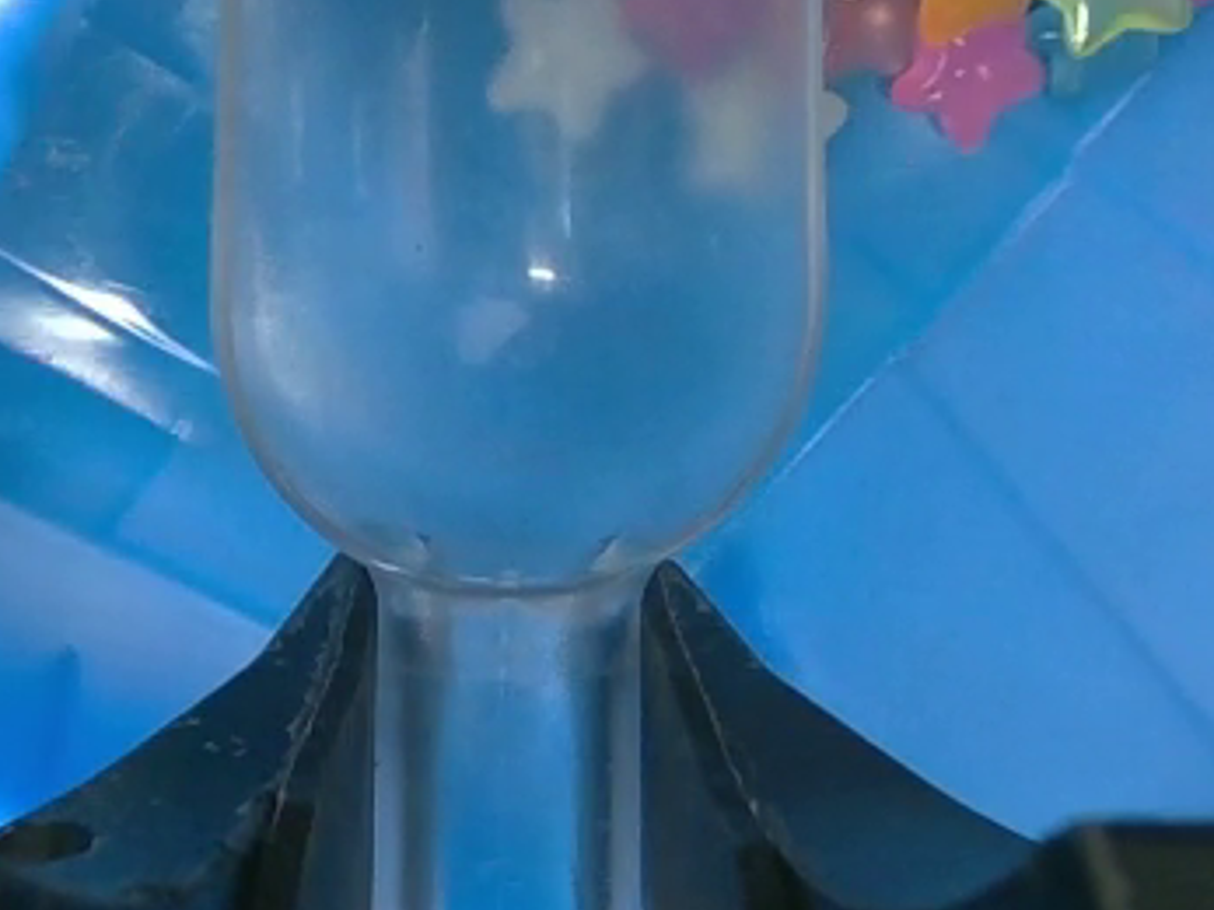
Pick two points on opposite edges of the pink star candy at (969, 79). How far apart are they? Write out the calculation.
Actual size ≈ 1.7 cm
Edge pixels: (932, 115), (1024, 29)
Apparent size = √((1024 - 932)² + (115 - 29)²) = 126 px
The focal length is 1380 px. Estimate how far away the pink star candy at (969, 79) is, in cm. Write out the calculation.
Distance from the camera = focal length · actual size / apparent size = 1380 · 1.7 / 126 = 18.6 cm
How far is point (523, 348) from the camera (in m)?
0.119
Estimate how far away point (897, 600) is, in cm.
20.7
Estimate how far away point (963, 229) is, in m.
0.214
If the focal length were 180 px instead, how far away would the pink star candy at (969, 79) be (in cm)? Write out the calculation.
Distance from the camera = focal length · actual size / apparent size = 180 · 1.7 / 126 = 2.4 cm
